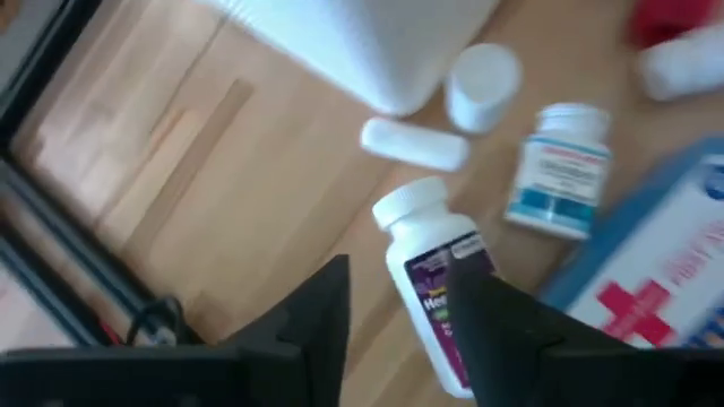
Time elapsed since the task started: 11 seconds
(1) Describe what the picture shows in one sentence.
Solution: A dark two-fingered gripper reaches over a wooden surface holding several white containers, labelled bottles and a blue-and-white box with a red cross.
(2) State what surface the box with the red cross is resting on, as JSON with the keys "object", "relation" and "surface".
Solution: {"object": "box with red cross", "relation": "on", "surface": "wooden tabletop"}
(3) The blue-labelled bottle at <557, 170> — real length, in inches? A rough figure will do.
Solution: Looks like 3 inches.
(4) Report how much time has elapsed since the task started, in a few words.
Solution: 11 seconds
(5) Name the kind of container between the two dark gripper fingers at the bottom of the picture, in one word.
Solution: Bottle
